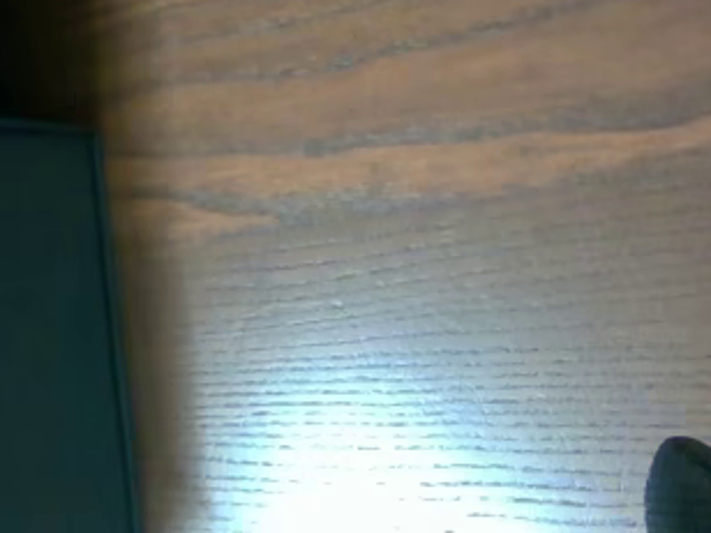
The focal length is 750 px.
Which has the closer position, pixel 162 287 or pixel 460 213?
pixel 460 213

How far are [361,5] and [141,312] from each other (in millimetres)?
133

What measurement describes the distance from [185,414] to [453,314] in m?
0.106

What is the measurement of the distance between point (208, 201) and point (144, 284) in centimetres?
4.2

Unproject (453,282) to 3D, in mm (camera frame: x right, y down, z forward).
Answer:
(29, 5, 232)

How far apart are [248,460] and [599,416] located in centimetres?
11.7

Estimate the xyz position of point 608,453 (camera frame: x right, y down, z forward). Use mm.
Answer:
(71, 53, 224)

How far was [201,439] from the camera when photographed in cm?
27.0

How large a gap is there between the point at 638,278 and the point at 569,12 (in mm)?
75

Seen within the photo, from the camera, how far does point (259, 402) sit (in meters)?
0.259

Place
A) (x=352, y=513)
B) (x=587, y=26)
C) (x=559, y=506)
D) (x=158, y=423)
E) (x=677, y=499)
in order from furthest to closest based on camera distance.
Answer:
(x=158, y=423), (x=352, y=513), (x=559, y=506), (x=587, y=26), (x=677, y=499)

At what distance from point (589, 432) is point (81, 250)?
0.174 m

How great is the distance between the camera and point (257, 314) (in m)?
0.255

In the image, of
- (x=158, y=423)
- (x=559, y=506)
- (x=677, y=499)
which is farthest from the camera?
(x=158, y=423)

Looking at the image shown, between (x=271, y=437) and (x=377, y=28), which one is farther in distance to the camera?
(x=271, y=437)

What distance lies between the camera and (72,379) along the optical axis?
25.5 cm

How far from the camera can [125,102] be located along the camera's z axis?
10.27 inches

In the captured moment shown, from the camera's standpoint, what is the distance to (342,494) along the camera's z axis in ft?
0.832

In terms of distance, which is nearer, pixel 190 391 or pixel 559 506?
pixel 559 506

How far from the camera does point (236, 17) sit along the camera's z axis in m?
0.242

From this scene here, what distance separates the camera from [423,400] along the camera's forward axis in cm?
24.0

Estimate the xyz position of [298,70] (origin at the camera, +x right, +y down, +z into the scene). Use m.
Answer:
(-0.019, -0.063, 0.238)

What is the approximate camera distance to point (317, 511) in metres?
0.258
